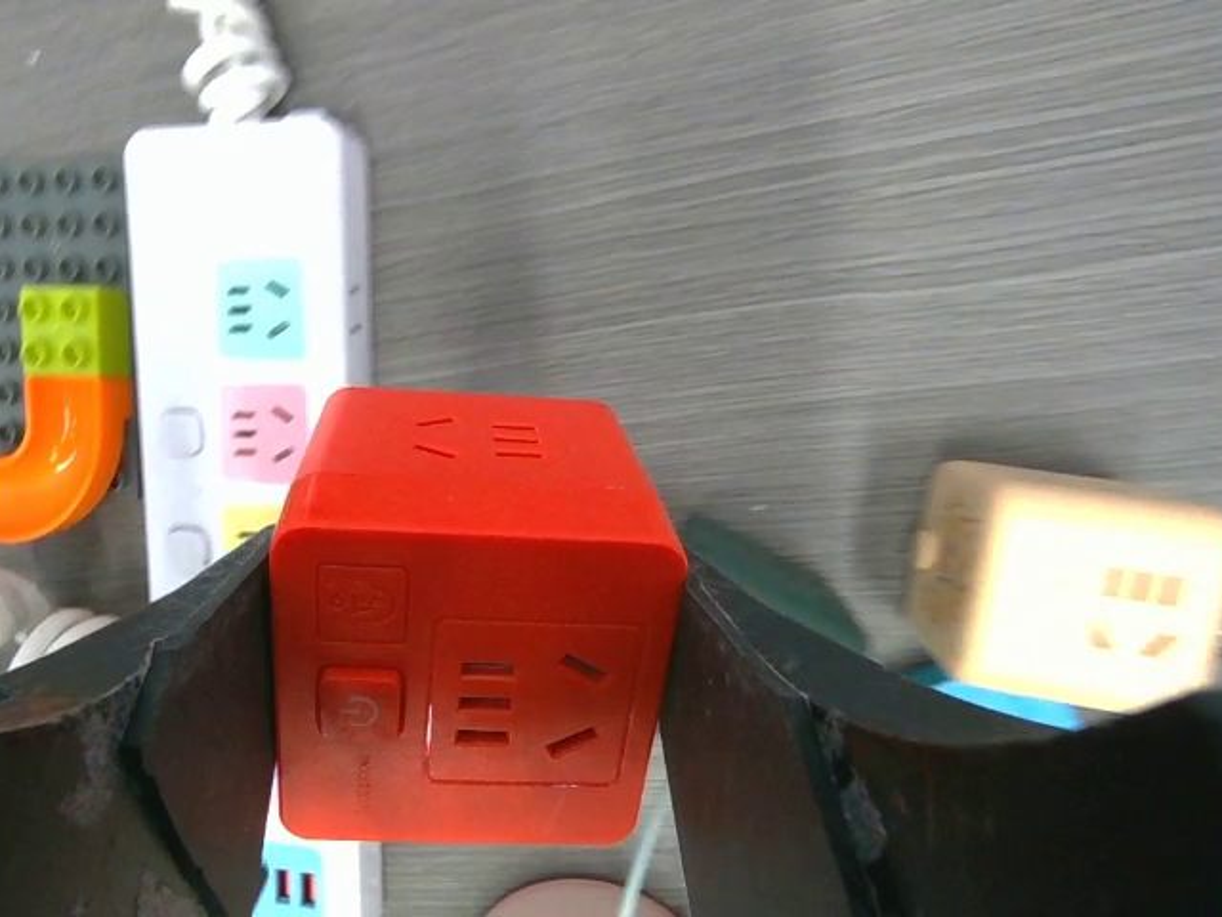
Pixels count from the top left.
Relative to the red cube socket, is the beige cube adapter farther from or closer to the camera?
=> Farther
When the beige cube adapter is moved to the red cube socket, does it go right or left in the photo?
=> Left
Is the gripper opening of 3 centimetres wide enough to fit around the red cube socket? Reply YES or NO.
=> NO
